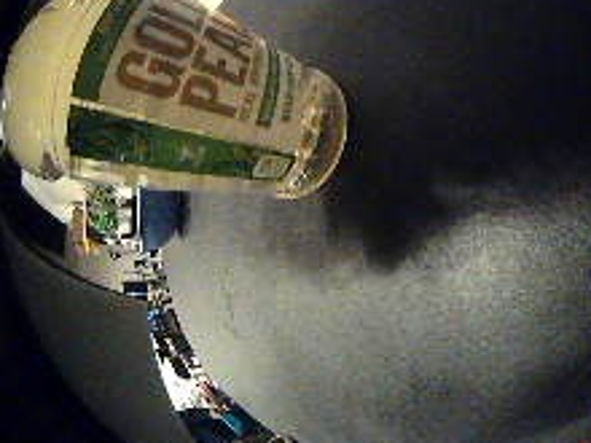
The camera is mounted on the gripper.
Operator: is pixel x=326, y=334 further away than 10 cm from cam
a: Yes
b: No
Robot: a
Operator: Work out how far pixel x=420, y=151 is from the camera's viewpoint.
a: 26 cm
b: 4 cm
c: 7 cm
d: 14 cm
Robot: c
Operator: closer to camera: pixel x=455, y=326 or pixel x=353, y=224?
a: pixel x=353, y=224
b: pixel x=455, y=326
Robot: b
